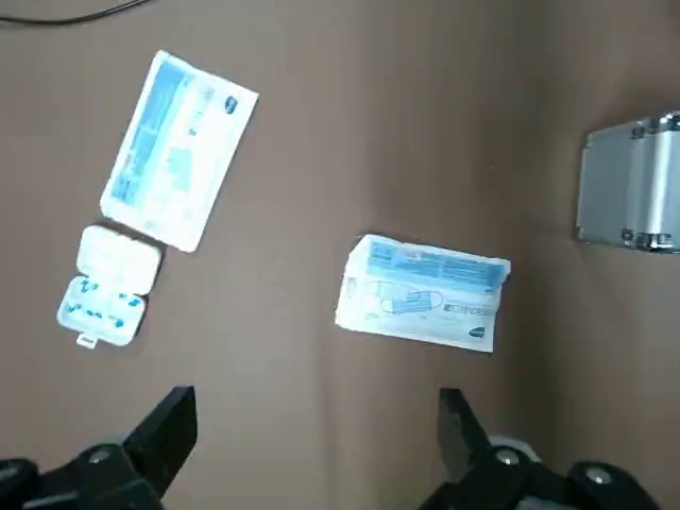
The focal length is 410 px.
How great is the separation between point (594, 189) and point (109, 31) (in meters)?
0.708

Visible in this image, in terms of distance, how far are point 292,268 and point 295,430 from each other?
260 mm

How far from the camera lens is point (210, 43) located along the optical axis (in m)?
0.569

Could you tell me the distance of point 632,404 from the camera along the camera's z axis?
26.09 inches

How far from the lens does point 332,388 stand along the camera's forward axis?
0.641 meters

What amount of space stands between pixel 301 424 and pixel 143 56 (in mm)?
587

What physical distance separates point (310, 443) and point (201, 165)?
45.7 cm

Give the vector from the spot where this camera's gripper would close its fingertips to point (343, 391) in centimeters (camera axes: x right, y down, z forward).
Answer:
(1.1, 15.3, 48.7)

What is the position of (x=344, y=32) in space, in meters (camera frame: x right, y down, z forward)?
(0.004, -0.319, 0.572)

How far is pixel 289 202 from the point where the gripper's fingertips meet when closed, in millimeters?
471

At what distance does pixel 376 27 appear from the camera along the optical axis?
57.2cm

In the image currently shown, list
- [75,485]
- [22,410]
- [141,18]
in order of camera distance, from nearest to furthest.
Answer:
[75,485] < [141,18] < [22,410]

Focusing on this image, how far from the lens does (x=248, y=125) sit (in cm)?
58.5

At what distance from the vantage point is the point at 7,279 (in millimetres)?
603

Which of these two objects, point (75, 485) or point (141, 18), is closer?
point (75, 485)

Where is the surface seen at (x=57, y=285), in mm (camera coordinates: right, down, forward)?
(-421, 36, 606)

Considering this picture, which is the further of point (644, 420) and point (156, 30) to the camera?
point (644, 420)

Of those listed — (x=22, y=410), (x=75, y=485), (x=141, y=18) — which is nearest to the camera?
(x=75, y=485)

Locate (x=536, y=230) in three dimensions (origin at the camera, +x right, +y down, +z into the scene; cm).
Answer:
(29.3, -4.6, 61.9)

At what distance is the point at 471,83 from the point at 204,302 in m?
0.503

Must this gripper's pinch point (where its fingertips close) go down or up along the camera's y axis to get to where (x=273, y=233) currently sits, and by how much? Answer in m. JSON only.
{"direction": "up", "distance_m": 0.091}

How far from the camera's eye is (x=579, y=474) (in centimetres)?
9.0

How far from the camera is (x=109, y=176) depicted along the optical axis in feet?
1.929

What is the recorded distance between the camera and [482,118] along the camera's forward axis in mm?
593

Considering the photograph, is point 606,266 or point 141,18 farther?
point 606,266

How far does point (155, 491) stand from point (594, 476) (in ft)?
0.357

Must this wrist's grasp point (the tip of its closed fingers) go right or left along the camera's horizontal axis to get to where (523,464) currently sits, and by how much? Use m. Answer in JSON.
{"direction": "right", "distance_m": 0.049}
